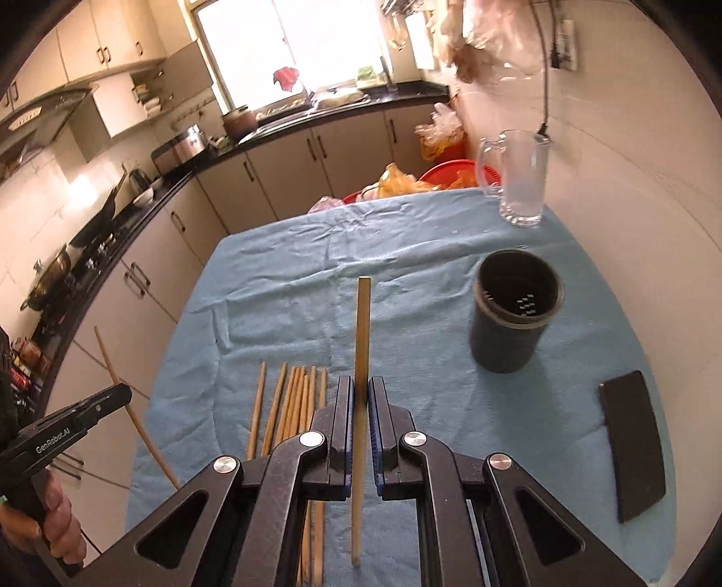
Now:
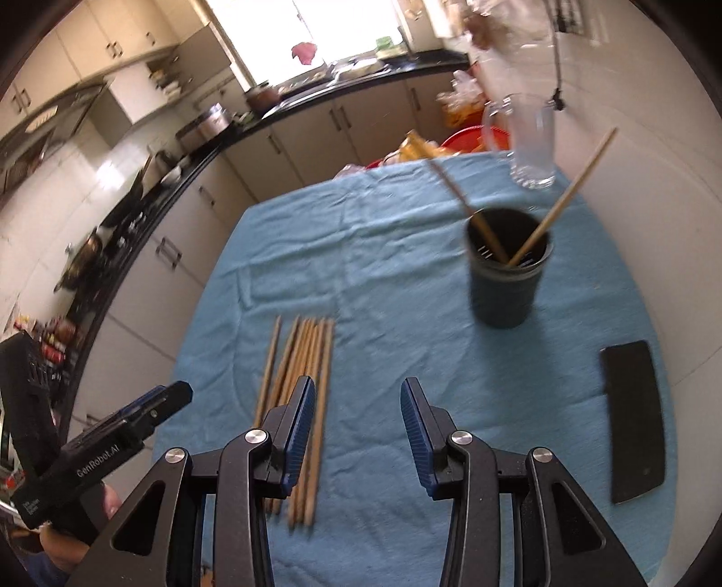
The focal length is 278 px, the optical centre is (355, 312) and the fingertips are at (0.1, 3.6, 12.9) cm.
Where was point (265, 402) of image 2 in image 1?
[254, 457]
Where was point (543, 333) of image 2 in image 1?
[544, 374]
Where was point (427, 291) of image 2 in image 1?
[425, 337]
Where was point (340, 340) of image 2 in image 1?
[335, 390]
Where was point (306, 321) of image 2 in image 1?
[295, 369]
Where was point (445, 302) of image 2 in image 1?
[445, 348]
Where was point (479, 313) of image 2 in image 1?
[481, 359]
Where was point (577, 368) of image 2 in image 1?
[579, 405]
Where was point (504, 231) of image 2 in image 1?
[513, 276]
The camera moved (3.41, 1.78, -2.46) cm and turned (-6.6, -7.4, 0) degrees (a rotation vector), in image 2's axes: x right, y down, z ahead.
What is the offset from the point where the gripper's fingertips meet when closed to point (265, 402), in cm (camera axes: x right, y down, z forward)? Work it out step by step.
Match in image 1: (254, 457)
Lens distortion: too large to triangulate
Estimated depth: about 30.7 cm
Right of the camera: about -10.8 cm
Down from the camera: about 10.7 cm
From the fingertips = (right, down, depth) - fingertips = (-10.8, 10.7, 30.7) - (0.1, 3.6, 12.9) = (-10.9, 7.1, 17.8) cm
Would the fingertips close on that exact spot? no
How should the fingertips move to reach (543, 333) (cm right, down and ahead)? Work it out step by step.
Match in image 1: (544, 374)
Lens distortion: too large to triangulate
Estimated depth: about 24.1 cm
Right of the camera: about 19.7 cm
Down from the camera: about 2.2 cm
From the fingertips = (right, down, depth) - fingertips = (19.7, 2.2, 24.1) - (0.1, 3.6, 12.9) = (19.6, -1.4, 11.2) cm
Would the fingertips close on that exact spot? no
